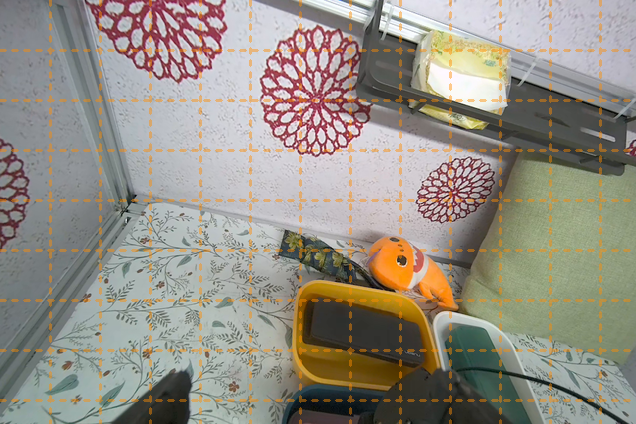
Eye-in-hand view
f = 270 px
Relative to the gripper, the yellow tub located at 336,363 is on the right.
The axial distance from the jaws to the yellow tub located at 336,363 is 24.3 centimetres.
